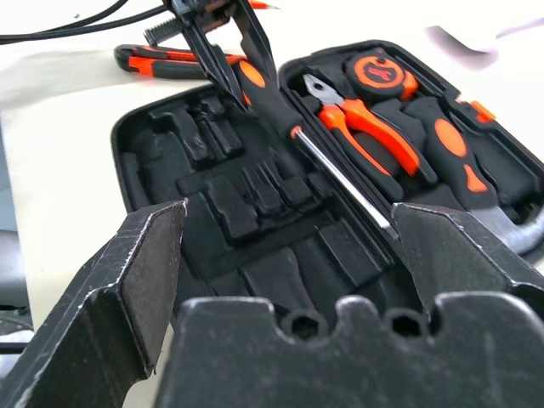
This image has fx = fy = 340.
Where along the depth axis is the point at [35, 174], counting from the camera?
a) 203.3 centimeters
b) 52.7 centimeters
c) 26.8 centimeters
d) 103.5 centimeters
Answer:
c
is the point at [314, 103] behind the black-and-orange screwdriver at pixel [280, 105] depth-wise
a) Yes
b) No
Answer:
a
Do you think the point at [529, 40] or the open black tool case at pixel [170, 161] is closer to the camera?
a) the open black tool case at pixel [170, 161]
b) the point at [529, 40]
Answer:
a
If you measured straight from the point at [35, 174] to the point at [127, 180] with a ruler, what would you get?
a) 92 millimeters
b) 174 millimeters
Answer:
a
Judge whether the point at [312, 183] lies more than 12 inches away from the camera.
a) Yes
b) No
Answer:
b
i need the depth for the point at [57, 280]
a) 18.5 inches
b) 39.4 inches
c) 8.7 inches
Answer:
c
